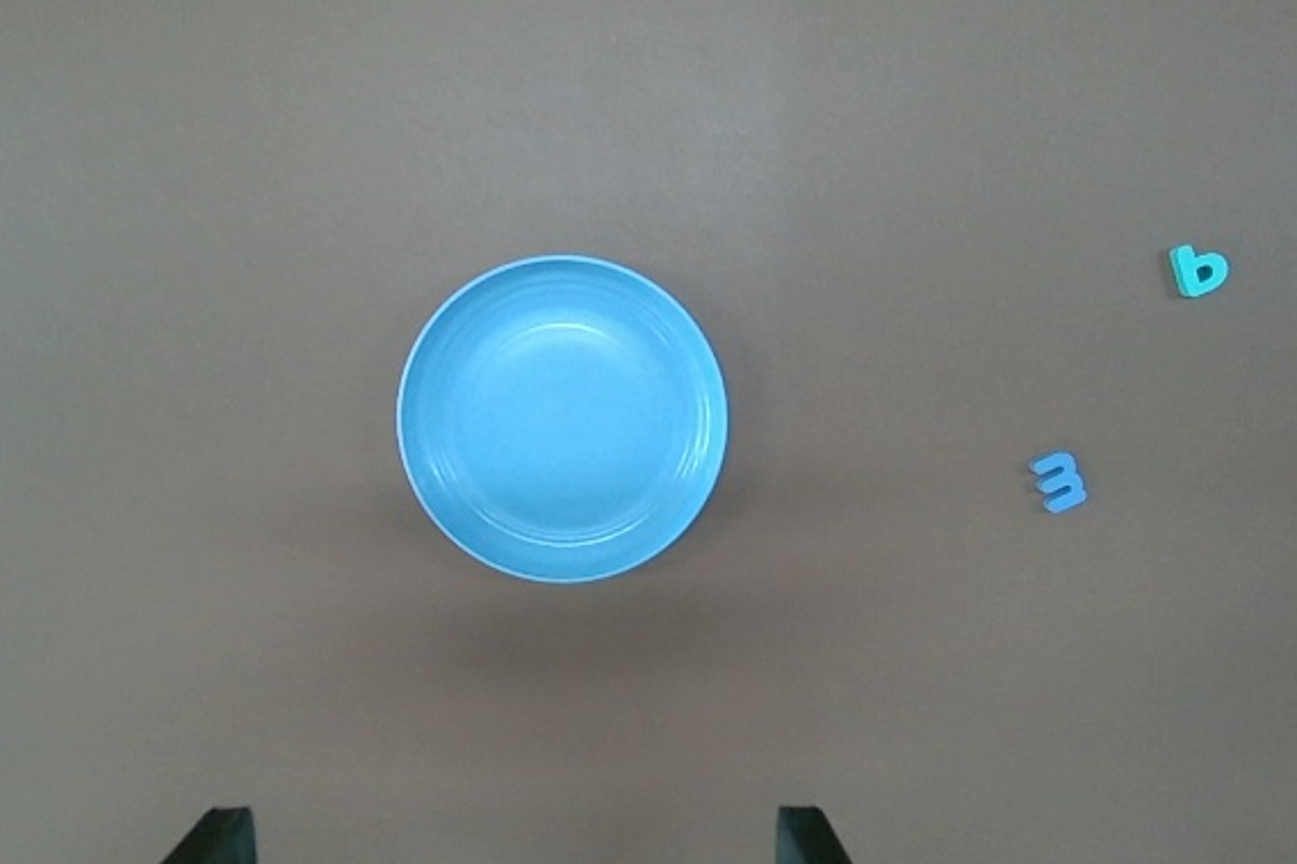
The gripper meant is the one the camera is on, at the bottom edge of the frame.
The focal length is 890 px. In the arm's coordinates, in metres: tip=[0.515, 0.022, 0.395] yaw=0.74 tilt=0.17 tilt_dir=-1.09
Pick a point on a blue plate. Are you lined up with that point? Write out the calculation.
Blue plate: at (559, 413)
Spot straight below the gripper: (585, 432)
Gap right in the picture ≈ -0.017 m
Gap up in the picture ≈ 0.011 m
Picture right, in the arm's axes = (cos(yaw), sin(yaw)) = (cos(0.74), sin(0.74)) = (0.738, 0.674)
Picture up, in the arm's axes = (-sin(yaw), cos(yaw)) = (-0.674, 0.738)
Move = gap right × picture right + gap up × picture up = -0.017 × (0.738, 0.674) + 0.011 × (-0.674, 0.738) = (-0.020, -0.003) m
New position = tip + move = (0.515, 0.022) + (-0.020, -0.003) = (0.495, 0.019) m
Distance to move = √((-0.020)² + (-0.003)²) = 0.02022 m
Lined up (within 0.02 m)? 0.02022 ≥ 0.02, so no
